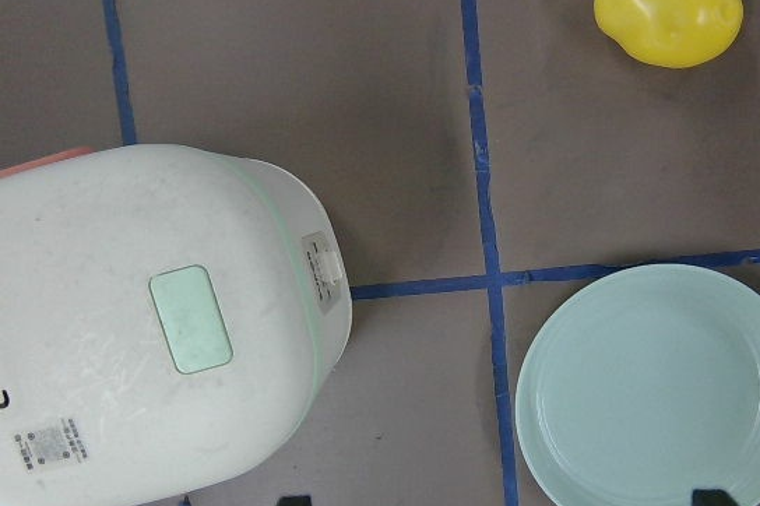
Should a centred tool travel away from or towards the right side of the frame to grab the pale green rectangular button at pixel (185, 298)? away from
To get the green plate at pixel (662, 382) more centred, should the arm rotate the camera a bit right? yes
